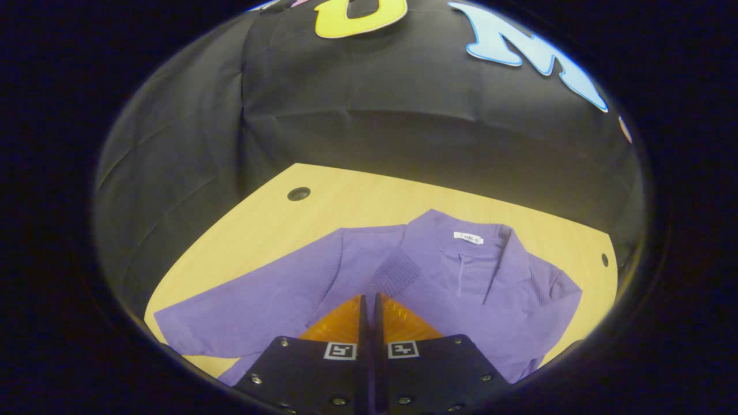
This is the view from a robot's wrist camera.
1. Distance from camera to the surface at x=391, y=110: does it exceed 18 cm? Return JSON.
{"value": true}
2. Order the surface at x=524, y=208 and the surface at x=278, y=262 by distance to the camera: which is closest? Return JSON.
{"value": "surface at x=278, y=262"}
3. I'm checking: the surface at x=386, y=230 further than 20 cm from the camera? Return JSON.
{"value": true}
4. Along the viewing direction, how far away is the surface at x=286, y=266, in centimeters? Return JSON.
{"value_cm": 22.1}
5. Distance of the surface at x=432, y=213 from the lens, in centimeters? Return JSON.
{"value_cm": 29.1}
